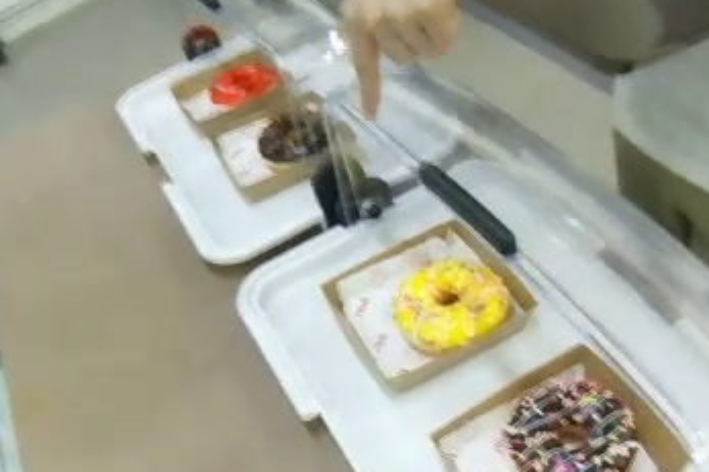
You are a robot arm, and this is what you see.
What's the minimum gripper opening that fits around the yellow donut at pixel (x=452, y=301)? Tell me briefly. Looks like 9.4 centimetres.
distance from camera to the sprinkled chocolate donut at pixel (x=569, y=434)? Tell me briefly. I'd say 47.8 centimetres.
